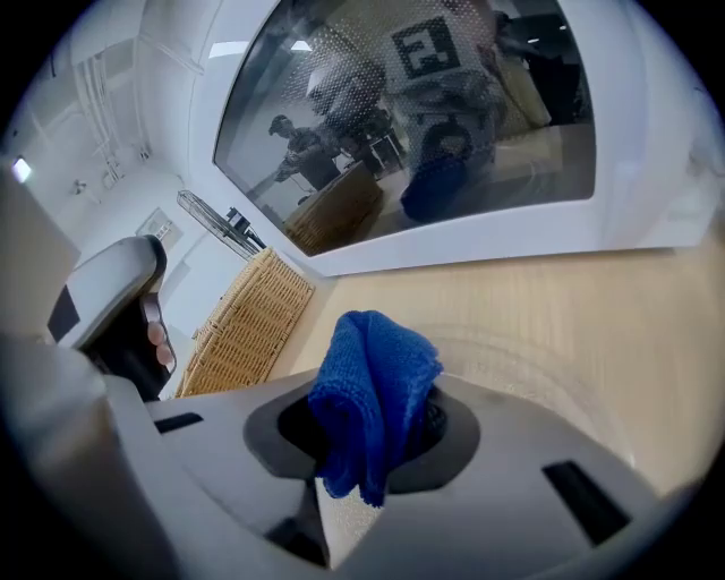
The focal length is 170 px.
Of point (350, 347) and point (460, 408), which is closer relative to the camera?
point (460, 408)

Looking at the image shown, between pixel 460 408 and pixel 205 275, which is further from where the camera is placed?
pixel 205 275

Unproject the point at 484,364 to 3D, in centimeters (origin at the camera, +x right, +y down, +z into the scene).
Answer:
(7.3, 4.8, 8.7)

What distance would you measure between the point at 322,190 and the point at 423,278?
119 mm

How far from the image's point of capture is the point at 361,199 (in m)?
0.120

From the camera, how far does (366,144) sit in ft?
0.279

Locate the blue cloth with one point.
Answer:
[374, 395]

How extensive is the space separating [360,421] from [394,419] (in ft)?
0.055

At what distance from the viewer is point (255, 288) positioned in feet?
0.680

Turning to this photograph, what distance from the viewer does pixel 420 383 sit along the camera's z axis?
0.072 metres

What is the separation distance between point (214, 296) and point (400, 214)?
2886 millimetres

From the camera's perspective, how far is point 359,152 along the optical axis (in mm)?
91

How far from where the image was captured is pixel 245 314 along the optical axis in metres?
0.195

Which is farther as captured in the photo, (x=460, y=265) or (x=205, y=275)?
(x=205, y=275)

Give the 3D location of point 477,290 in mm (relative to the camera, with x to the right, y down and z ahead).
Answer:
(88, 4, 119)

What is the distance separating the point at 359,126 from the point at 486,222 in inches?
3.73

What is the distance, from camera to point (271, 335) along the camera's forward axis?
0.722 feet

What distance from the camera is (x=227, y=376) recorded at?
0.549 ft
